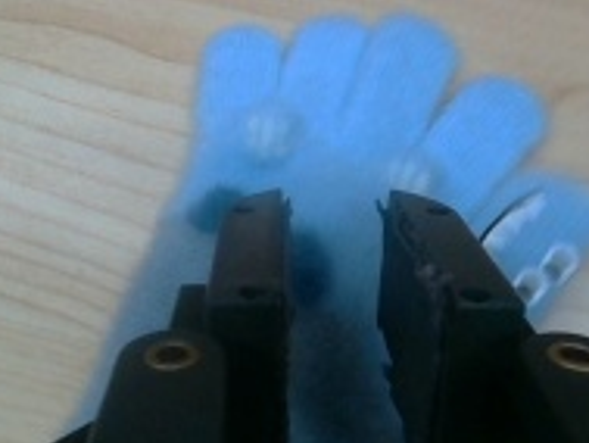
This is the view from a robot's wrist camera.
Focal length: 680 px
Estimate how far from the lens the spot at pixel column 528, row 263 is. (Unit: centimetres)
11.7 cm.
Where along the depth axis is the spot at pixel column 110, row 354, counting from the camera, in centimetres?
12.8 cm.
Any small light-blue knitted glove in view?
Yes.
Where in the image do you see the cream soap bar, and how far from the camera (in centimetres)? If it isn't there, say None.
None
